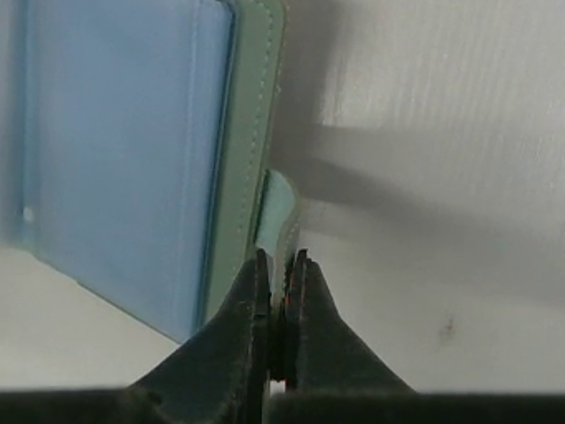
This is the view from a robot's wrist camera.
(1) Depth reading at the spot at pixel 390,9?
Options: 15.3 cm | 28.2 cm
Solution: 15.3 cm
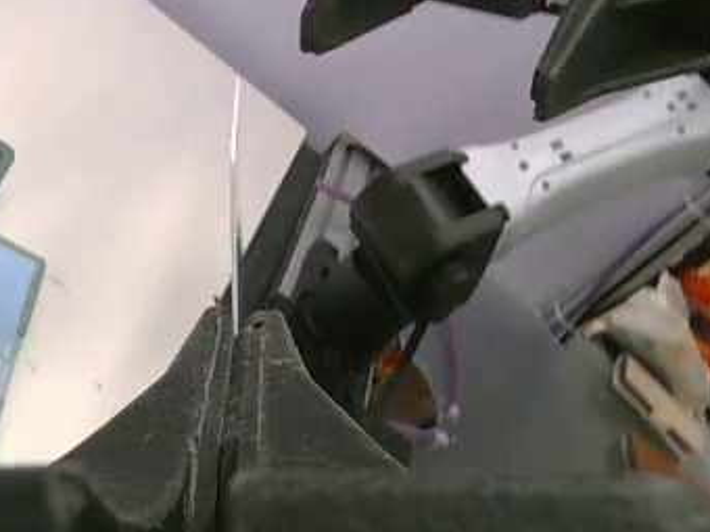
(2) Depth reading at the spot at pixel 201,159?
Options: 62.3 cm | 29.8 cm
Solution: 62.3 cm
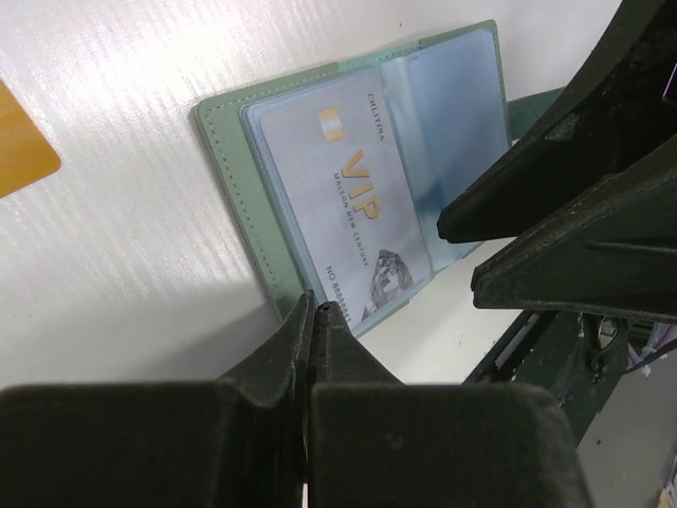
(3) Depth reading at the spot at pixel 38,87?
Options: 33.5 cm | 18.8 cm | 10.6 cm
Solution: 10.6 cm
